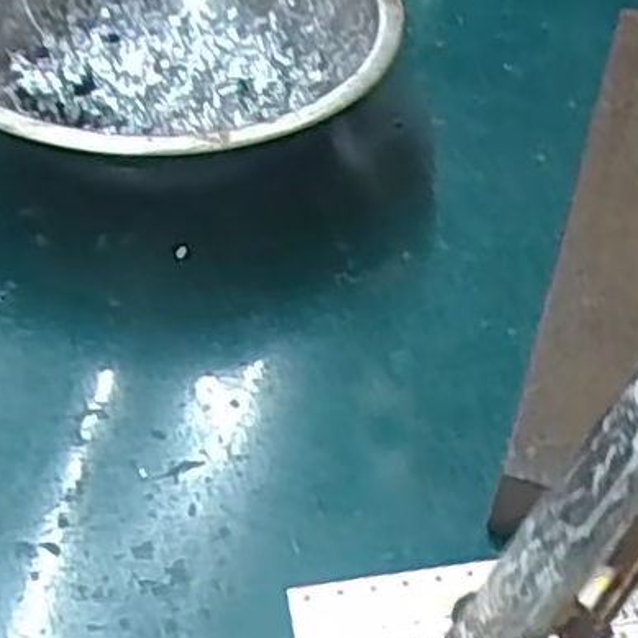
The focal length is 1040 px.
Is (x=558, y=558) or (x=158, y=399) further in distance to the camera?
(x=158, y=399)

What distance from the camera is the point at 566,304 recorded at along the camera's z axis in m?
0.232

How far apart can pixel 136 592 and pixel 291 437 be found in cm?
4.7

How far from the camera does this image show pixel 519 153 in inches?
11.87

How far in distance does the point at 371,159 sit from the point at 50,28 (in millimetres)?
104

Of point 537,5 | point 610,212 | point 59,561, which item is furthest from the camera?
point 537,5

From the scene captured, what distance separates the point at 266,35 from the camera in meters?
0.322

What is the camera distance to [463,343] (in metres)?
0.248

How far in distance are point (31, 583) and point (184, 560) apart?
1.13 inches

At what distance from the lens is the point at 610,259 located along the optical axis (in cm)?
24.3

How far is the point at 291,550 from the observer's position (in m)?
0.208

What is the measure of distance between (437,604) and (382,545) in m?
0.017

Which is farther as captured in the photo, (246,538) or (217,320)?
(217,320)

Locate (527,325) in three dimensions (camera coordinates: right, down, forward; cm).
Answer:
(5.1, 0.2, 25.3)

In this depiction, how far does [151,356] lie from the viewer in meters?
0.243

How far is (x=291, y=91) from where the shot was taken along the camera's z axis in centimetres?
29.9

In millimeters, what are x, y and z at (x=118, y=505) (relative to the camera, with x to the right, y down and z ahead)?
(-40, 38, 214)

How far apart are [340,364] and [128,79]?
0.097 m

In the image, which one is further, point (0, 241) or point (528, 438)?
point (0, 241)

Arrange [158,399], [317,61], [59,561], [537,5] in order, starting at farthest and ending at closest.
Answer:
[537,5], [317,61], [158,399], [59,561]

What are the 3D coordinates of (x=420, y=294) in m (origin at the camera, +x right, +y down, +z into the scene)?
(0.026, -0.006, 0.260)

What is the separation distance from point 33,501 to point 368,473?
6.9 centimetres

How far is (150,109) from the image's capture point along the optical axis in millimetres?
276
